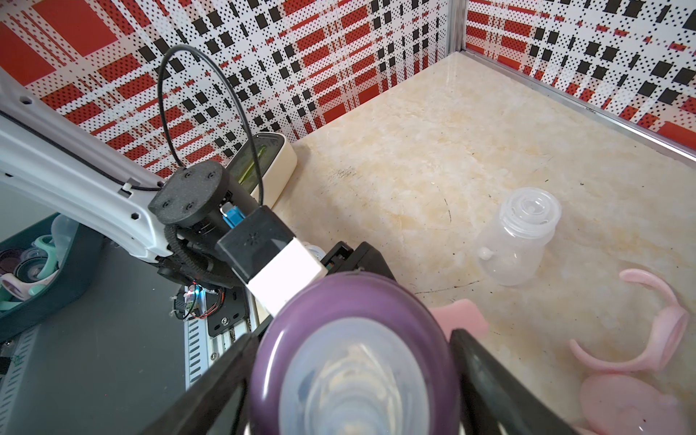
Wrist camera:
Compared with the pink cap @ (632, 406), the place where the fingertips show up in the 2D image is higher.
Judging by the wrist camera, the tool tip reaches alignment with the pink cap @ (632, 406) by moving down.
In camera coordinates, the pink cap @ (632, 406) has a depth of 23.3 cm.
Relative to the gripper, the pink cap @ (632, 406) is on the right.
